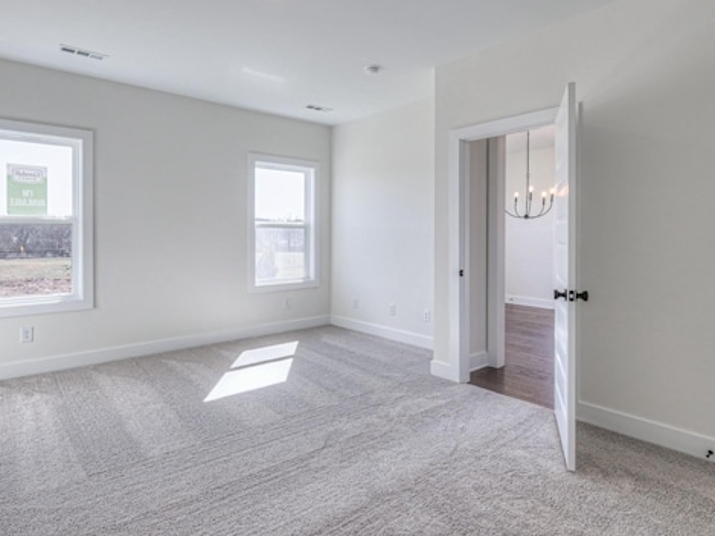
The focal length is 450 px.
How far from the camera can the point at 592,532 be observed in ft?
6.71

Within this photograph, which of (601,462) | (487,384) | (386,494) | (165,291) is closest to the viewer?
(386,494)

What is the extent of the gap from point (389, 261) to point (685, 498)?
3.50 m

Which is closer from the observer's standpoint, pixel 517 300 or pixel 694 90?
pixel 694 90

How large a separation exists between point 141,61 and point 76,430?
2945mm

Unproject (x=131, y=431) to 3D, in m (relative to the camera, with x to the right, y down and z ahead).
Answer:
(-1.46, 1.05, 2.86)

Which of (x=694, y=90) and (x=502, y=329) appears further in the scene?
(x=502, y=329)

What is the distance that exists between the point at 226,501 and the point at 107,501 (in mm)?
569

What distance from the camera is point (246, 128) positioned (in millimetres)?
5215

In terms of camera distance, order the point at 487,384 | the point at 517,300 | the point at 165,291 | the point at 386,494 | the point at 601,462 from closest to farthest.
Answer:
the point at 386,494
the point at 601,462
the point at 487,384
the point at 165,291
the point at 517,300

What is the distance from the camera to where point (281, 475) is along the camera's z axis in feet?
7.89

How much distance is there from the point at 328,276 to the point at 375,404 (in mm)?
2983

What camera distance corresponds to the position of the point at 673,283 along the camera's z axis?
284 cm

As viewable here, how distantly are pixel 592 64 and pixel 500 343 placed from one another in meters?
2.52

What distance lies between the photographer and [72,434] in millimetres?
2788

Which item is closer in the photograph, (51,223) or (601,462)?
(601,462)

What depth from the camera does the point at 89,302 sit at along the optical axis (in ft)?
13.6

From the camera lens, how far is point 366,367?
4276mm

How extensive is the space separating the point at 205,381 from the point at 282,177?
2.91 meters

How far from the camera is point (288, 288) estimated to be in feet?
18.8

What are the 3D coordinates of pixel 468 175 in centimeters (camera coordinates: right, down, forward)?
(95, -80, 395)

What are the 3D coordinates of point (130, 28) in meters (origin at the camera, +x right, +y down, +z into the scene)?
(-1.63, -1.72, 3.05)

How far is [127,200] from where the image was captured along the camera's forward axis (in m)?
4.33
